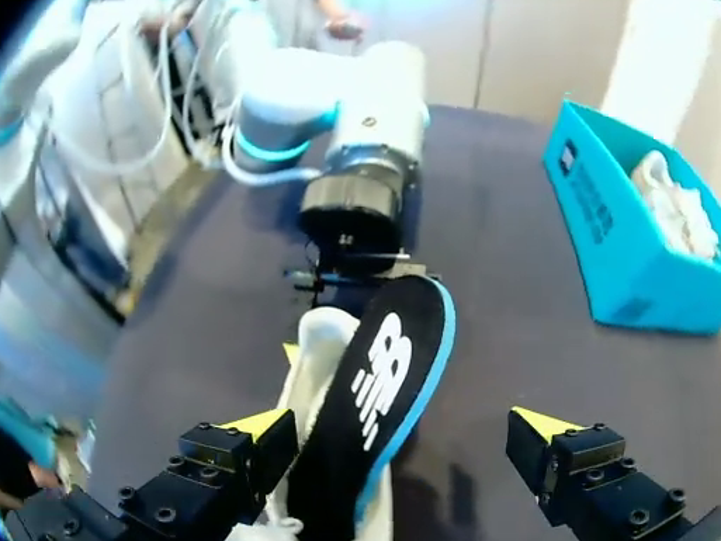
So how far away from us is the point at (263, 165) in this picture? 33.4 centimeters
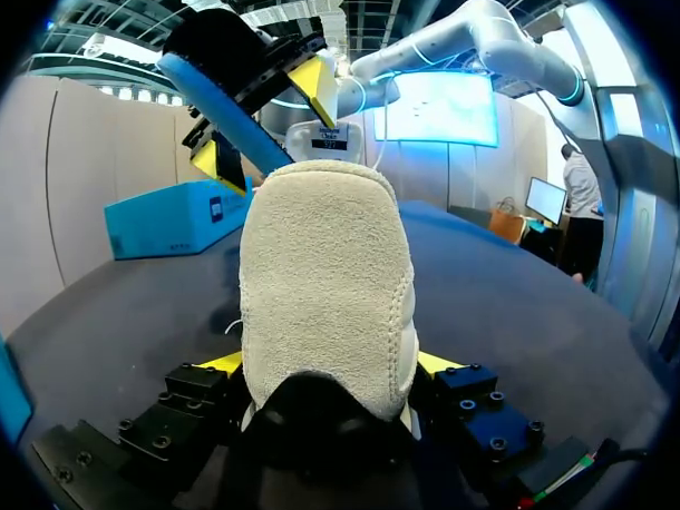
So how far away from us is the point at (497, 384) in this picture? 11.4 centimeters
